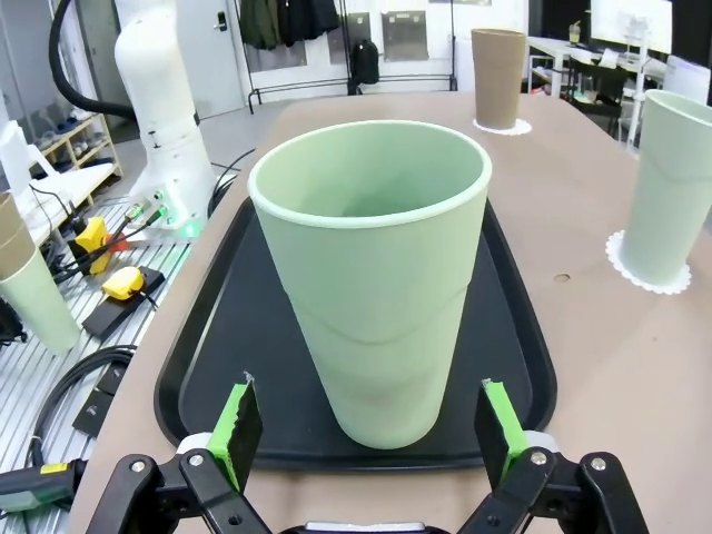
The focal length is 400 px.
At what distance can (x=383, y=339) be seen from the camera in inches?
5.49

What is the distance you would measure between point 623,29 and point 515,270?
9.634ft

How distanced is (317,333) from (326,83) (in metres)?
3.84

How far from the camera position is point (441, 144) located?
15.6cm

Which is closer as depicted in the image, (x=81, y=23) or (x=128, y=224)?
(x=128, y=224)

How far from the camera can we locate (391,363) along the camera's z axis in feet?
0.49

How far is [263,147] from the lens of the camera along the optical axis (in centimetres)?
59.7

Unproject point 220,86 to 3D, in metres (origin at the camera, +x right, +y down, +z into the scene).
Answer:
(-1.345, -1.890, 3.510)

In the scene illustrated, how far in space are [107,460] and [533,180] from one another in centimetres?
50.2

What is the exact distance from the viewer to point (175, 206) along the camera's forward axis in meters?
0.66

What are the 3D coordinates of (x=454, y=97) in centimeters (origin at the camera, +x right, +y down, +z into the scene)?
(19.0, -35.6, 72.6)

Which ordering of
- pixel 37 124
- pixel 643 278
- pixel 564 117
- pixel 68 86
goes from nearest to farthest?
pixel 643 278 < pixel 68 86 < pixel 564 117 < pixel 37 124

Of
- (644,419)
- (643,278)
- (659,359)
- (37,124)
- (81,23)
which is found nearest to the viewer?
(644,419)

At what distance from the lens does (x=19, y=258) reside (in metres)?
0.39

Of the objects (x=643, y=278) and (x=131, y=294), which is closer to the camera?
(x=643, y=278)

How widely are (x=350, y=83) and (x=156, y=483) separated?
373.0 centimetres

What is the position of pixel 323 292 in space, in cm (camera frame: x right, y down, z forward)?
(-1.1, 0.4, 13.0)

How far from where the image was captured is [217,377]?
0.26 m

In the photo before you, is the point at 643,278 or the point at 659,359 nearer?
the point at 659,359

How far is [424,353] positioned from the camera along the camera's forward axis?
0.500 ft

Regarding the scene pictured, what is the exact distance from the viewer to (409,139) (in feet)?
0.54

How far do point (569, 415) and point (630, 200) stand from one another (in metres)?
0.32

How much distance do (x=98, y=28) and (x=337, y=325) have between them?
16.356ft
